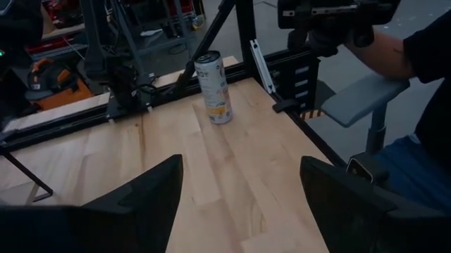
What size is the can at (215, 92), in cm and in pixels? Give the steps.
True size: about 15.8 cm
Opposite edges: (205, 53), (224, 123)
Apparent size = sqrt((224 - 205)^2 + (123 - 53)^2) = 73 px
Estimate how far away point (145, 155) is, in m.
0.497
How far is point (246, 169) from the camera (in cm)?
42.3
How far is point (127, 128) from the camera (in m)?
0.587
